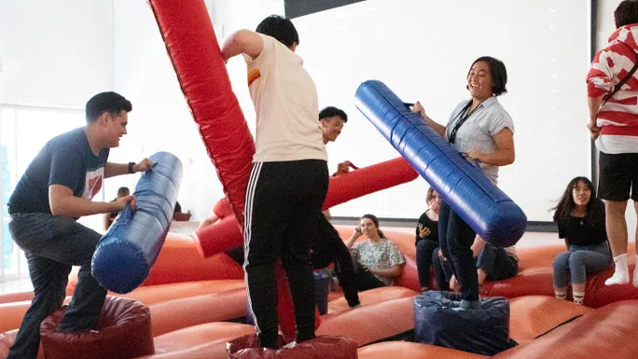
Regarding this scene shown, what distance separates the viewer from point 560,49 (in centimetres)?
522

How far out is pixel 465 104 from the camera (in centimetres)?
332

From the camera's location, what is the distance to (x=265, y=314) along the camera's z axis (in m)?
2.34

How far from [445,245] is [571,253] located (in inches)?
57.0

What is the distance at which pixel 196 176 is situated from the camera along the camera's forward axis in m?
8.09

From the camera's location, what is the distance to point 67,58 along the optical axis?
8507 millimetres

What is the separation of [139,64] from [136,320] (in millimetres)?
6497

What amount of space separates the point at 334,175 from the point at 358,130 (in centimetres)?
285

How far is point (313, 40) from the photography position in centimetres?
700

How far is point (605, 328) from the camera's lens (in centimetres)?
320

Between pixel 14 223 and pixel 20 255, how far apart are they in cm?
592

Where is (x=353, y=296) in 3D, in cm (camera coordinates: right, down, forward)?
(20, 69, 403)

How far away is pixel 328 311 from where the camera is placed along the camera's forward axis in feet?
13.7

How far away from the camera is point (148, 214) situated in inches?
108

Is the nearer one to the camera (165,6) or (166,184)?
(165,6)

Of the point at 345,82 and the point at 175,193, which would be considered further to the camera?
the point at 345,82

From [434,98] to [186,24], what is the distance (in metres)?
3.81

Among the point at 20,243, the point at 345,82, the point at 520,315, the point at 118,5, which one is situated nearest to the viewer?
the point at 20,243

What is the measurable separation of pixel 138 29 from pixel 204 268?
4.70 meters

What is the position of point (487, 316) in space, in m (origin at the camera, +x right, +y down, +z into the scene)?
(0.76, 0.62, 3.11)

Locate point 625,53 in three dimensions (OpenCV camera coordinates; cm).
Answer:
(147, -60, 332)

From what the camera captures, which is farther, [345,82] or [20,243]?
[345,82]

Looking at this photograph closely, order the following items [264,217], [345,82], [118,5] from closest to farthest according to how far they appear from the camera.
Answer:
[264,217] < [345,82] < [118,5]
